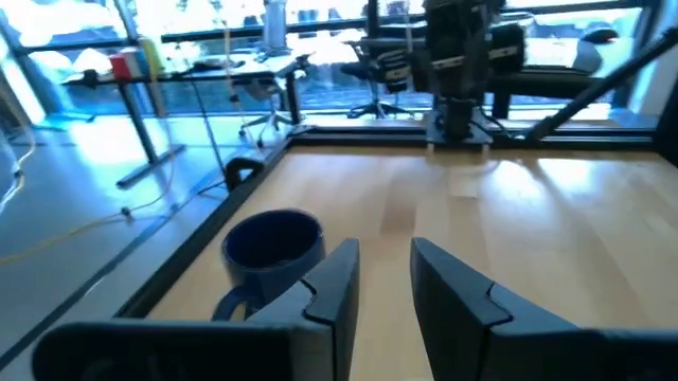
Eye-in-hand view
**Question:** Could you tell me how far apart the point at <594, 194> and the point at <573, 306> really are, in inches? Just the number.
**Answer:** 10

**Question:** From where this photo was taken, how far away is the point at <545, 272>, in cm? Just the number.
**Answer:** 40

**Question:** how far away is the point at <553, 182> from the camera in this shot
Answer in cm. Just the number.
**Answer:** 58

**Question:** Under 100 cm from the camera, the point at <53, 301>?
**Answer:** no

